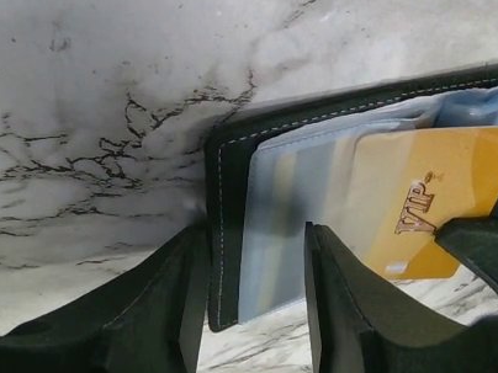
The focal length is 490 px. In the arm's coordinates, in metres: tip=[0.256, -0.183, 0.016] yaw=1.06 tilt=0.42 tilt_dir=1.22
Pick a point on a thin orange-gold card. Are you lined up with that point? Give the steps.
Thin orange-gold card: at (457, 170)
Where the gripper would land: (254, 234)
Gap right in the picture ≈ 0.067 m
Gap up in the picture ≈ 0.009 m
Picture right, in the arm's axes = (cos(yaw), sin(yaw)) = (cos(1.06), sin(1.06)) = (0.489, 0.872)
Picture up, in the arm's axes = (-sin(yaw), cos(yaw)) = (-0.872, 0.489)
Move = gap right × picture right + gap up × picture up = 0.067 × (0.489, 0.872) + 0.009 × (-0.872, 0.489) = (0.025, 0.063) m
Goal = tip + move = (0.256, -0.183) + (0.025, 0.063) = (0.281, -0.120) m
Length of the move = √(0.025² + 0.063²) = 0.068 m
Lined up (within 0.02 m)? 0.068 ≥ 0.02, so no
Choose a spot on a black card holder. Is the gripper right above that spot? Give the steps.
Black card holder: at (229, 145)
Where the gripper would land: (254, 234)
Gap right in the picture ≈ -0.004 m
Gap up in the picture ≈ 0.038 m
Picture right, in the arm's axes = (cos(yaw), sin(yaw)) = (cos(1.06), sin(1.06)) = (0.489, 0.872)
Picture up, in the arm's axes = (-sin(yaw), cos(yaw)) = (-0.872, 0.489)
Move = gap right × picture right + gap up × picture up = -0.004 × (0.489, 0.872) + 0.038 × (-0.872, 0.489) = (-0.035, 0.015) m
Goal = tip + move = (0.256, -0.183) + (-0.035, 0.015) = (0.221, -0.168) m
Length of the move = √((-0.035)² + 0.015²) = 0.038 m
Lined up (within 0.02 m)? 0.038 ≥ 0.02, so no
